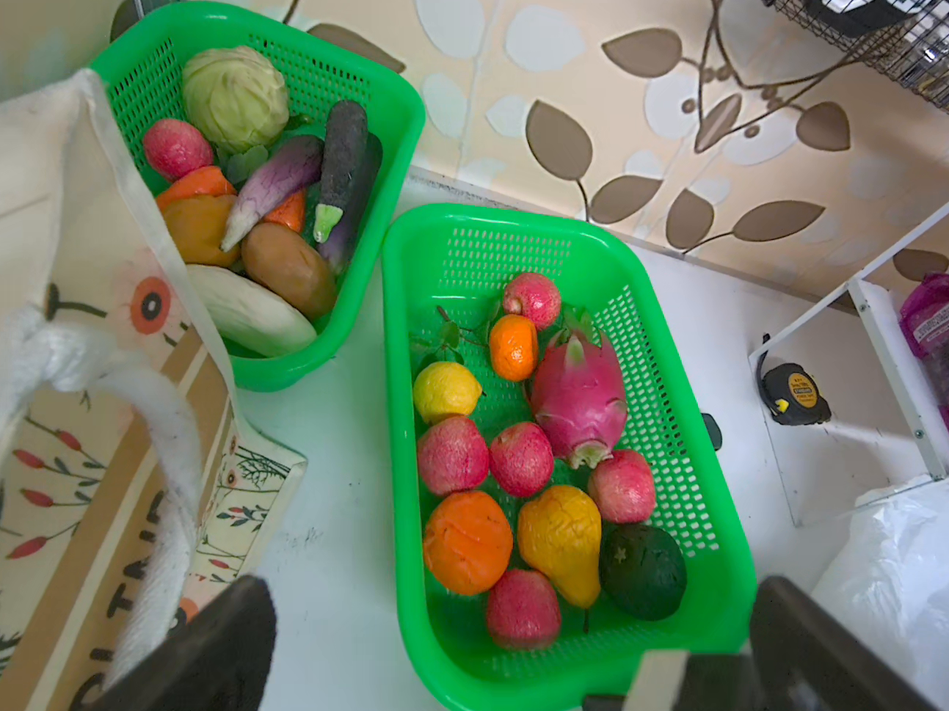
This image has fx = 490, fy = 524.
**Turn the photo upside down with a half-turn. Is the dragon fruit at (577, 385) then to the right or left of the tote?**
left

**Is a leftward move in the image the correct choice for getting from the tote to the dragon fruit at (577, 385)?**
no

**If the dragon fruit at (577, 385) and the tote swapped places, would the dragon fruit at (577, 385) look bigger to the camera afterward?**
yes

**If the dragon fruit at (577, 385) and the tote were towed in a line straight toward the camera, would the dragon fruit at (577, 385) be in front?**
no

